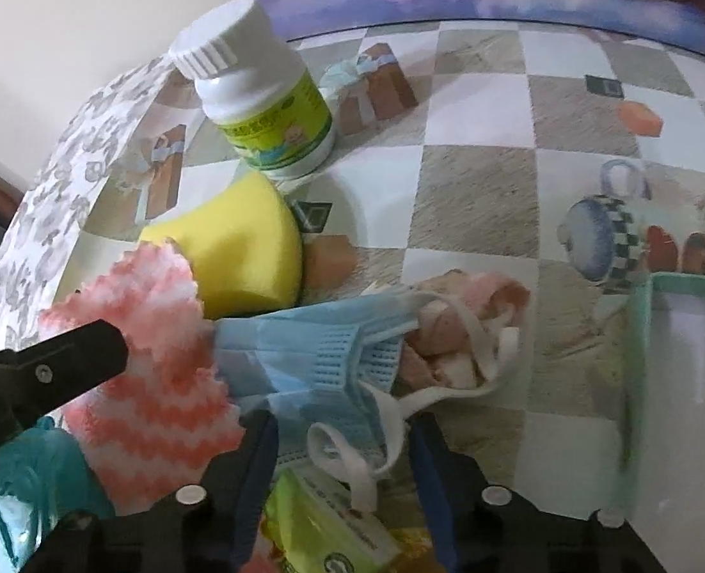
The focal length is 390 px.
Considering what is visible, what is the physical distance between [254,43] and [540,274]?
0.168m

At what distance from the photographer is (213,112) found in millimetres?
180

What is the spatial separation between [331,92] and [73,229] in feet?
0.891

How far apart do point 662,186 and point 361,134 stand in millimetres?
178

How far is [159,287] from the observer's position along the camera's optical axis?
0.160 metres

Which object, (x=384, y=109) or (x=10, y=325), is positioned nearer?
(x=384, y=109)

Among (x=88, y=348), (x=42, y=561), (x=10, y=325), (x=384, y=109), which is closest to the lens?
(x=42, y=561)

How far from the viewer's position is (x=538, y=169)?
0.595ft

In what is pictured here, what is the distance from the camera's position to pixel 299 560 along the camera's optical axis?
0.107 m

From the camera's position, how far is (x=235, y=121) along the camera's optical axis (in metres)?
0.182

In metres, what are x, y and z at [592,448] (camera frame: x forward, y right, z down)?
(0.124, 0.096, 0.062)

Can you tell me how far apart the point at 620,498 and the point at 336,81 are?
300mm

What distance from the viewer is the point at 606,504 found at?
0.367 ft

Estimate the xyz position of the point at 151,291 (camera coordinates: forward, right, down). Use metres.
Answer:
(0.160, -0.090, 0.001)

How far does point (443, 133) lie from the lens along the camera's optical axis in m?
0.210

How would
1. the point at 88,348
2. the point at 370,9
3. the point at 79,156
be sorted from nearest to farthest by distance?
the point at 88,348
the point at 370,9
the point at 79,156

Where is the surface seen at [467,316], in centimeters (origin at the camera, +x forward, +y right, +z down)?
(13.1, 4.0, 1.0)

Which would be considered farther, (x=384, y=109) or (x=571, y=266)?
(x=384, y=109)

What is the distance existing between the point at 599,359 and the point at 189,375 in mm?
170

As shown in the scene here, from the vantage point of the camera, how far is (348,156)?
22.5cm

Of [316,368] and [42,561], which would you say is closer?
[42,561]

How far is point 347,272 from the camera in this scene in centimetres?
19.2

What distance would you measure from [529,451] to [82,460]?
16.4cm
